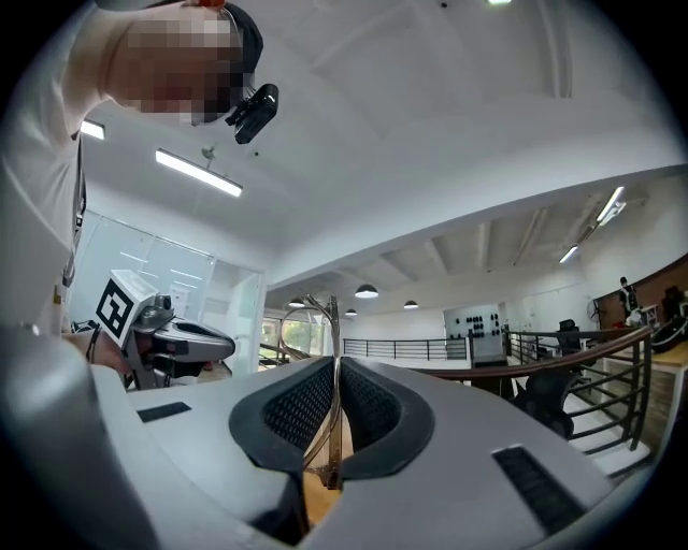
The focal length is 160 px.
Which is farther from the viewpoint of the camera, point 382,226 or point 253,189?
point 253,189

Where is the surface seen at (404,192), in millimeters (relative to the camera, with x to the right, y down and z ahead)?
(701, -926, 1640)

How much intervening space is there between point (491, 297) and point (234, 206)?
8.325 meters

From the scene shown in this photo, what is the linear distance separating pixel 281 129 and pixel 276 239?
87.03 inches

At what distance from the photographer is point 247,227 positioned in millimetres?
3054

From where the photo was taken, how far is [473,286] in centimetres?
535.1

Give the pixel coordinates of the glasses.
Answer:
[314,322]

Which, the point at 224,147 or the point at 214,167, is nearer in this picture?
the point at 224,147

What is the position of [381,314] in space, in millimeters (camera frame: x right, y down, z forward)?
(1896, 1864, 7644)

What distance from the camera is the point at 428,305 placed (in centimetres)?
623.8

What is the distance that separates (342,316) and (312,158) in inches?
275.62

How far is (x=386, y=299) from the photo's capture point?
24.311 ft

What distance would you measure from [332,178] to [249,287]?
8.907ft

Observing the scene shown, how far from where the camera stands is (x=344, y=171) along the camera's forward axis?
8.164ft

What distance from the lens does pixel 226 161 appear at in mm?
2116

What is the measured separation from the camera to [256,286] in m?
3.043

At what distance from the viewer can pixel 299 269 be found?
2569 mm

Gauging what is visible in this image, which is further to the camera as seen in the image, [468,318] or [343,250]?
[468,318]
